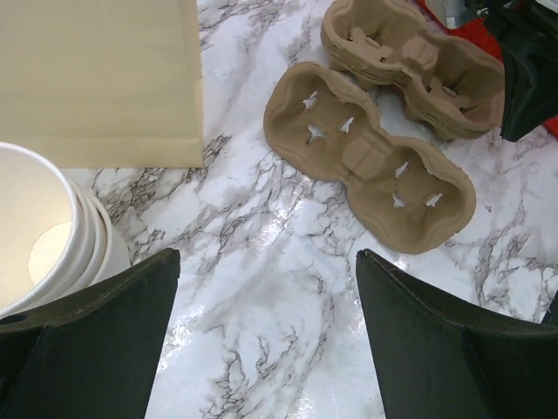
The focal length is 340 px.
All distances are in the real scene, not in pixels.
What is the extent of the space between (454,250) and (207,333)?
0.883 feet

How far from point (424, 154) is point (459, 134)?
0.293ft

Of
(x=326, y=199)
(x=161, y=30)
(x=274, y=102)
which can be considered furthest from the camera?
(x=326, y=199)

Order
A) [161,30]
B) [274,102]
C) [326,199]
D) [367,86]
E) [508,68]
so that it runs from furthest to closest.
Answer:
1. [367,86]
2. [326,199]
3. [274,102]
4. [508,68]
5. [161,30]

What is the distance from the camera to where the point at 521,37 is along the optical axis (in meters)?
0.217

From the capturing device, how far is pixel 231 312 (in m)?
0.315

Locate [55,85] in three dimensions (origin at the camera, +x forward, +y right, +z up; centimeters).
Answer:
(22.2, -14.8, 8.4)

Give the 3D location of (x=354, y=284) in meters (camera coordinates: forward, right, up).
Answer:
(0.339, 0.073, -0.070)

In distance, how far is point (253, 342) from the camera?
0.310 meters

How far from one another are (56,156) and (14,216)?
0.108m

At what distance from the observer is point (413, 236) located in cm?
34.1

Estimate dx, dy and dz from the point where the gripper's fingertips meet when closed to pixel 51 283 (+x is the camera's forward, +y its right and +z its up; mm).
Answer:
(12, -103, -14)

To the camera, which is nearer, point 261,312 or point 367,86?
point 261,312

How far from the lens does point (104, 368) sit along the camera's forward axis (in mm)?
87

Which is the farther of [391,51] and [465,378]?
[391,51]

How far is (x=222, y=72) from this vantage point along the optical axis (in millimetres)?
390

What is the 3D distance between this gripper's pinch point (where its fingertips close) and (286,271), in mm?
188

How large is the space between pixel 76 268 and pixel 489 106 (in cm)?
39.9

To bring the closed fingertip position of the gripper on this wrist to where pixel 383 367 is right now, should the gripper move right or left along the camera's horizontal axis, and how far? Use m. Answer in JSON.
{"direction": "right", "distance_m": 0.040}

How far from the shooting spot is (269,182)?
35.8 centimetres

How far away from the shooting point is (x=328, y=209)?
35.9cm

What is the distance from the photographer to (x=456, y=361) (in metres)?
0.066

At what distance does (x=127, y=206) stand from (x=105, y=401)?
10.59 inches

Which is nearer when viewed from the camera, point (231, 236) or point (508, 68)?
point (508, 68)

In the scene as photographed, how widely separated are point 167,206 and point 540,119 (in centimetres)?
34.0

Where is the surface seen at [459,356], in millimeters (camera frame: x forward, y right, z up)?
(65, 34, -27)

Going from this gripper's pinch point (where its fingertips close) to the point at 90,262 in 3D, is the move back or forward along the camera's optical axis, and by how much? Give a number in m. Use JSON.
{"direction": "forward", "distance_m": 0.043}
